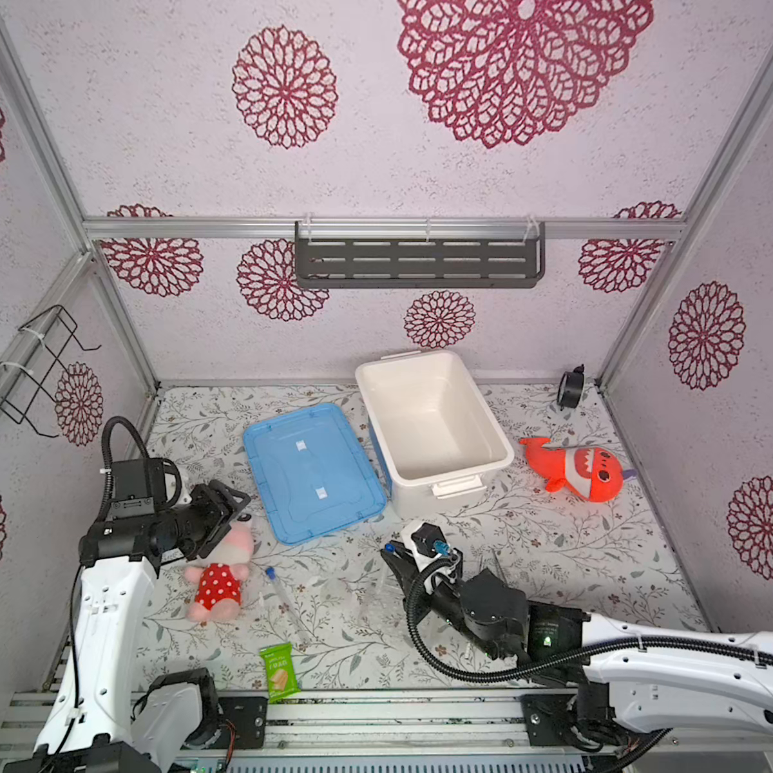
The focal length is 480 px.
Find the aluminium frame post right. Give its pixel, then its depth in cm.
(650, 321), 110.5 cm
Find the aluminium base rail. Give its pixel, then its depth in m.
(475, 725), 0.769 m
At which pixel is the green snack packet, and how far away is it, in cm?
(282, 681), 78.5 cm
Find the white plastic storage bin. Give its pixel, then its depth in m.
(435, 432), 1.151 m
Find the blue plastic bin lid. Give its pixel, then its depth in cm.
(312, 478), 106.6 cm
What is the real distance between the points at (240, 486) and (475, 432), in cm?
51.5
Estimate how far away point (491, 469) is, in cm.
87.4
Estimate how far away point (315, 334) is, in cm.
117.4
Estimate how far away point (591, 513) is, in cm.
100.1
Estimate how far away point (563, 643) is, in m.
0.54
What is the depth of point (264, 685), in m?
0.79
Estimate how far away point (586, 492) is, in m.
0.96
